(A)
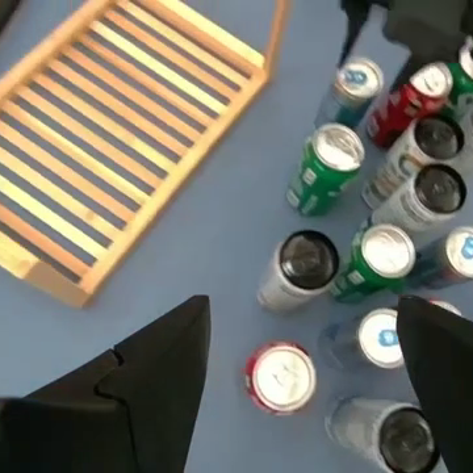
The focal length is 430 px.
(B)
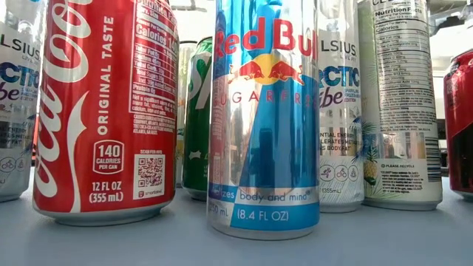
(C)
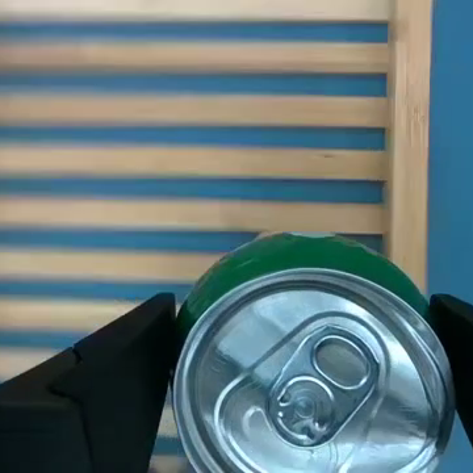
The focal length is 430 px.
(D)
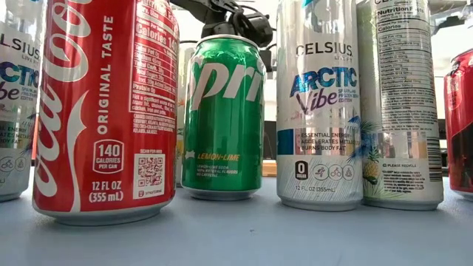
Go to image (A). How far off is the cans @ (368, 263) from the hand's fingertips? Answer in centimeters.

31.3 cm.

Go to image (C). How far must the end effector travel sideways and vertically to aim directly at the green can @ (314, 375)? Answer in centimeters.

0.0 cm to the right, 0.2 cm down.

